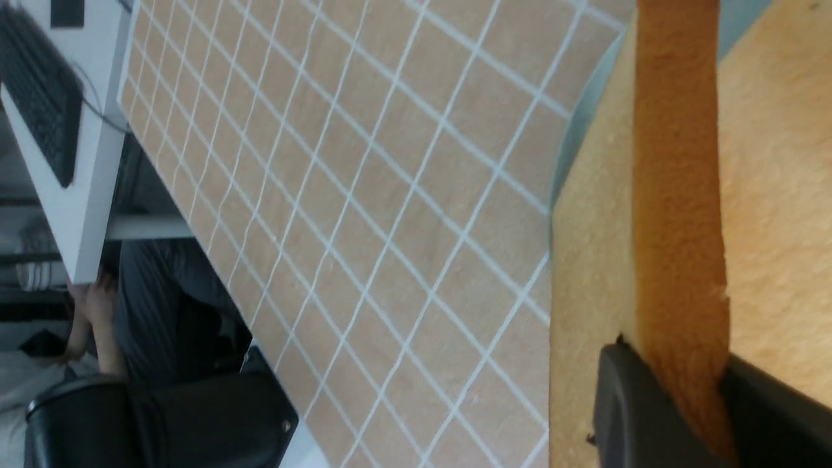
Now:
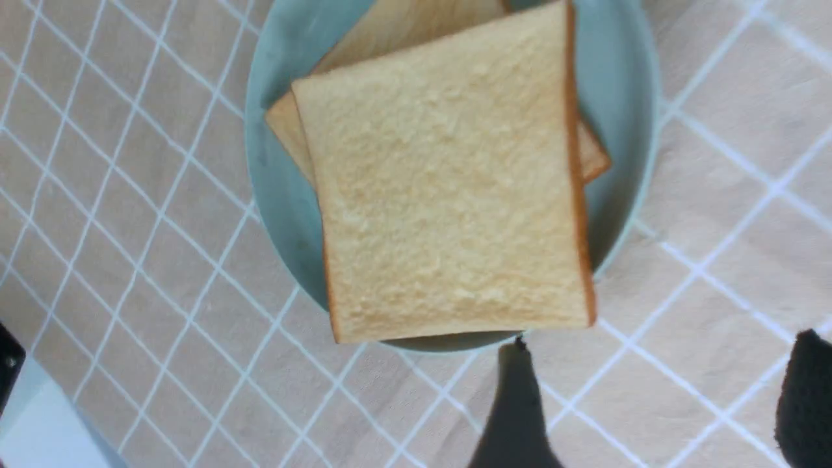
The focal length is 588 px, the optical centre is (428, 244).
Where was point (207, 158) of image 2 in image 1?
[483, 239]
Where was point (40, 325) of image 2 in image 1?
[312, 396]
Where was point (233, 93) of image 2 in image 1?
[515, 170]
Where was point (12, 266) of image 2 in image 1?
[294, 334]
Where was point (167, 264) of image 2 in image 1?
[434, 348]
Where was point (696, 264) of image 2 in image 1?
out of view
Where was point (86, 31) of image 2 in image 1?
[374, 116]
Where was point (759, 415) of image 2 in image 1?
out of view
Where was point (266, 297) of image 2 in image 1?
[540, 398]
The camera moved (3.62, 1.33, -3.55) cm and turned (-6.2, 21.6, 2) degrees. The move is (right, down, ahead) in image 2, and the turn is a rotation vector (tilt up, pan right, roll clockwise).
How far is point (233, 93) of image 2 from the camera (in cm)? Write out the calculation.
Same point in image 1: (515, 170)
Lens distortion: small
Without the rotation = (515, 170) rotated by (6.2, -21.6, -2) degrees = (286, 102)
Disparity in x = 286 - 233 = 53 px
Pixels from centre = 286 - 428 = -142 px
Depth = (focal length * move right - pixels from centre * move ahead) / disparity = (588 * 3.62 - (-142) * (-3.55)) / 53 = (2128.56 - 504.1) / 53 = 1624.46 / 53 = 30.7 cm
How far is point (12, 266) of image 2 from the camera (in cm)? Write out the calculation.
Same point in image 1: (294, 334)
Lens distortion: small
Without the rotation = (294, 334) rotated by (6.2, -21.6, -2) degrees = (31, 289)
Disparity in y = 289 - 266 = 23 px
Pixels from centre = 289 - 244 = 45 px
Depth = (focal length * move down - pixels from centre * move ahead) / disparity = (588 * 1.33 - 45 * (-3.55)) / 23 = (782.04 - (-159.75)) / 23 = 941.79 / 23 = 40.9 cm
